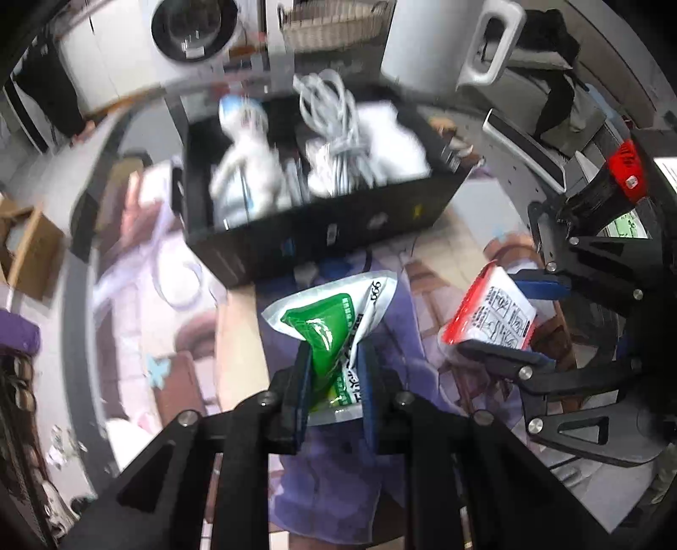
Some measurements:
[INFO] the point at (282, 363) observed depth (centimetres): 16.5
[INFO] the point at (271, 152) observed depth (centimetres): 15.5
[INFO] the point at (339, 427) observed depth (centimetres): 15.2
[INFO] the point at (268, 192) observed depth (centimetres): 14.9
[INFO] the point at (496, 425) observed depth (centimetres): 6.0
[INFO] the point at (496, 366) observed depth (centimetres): 11.5
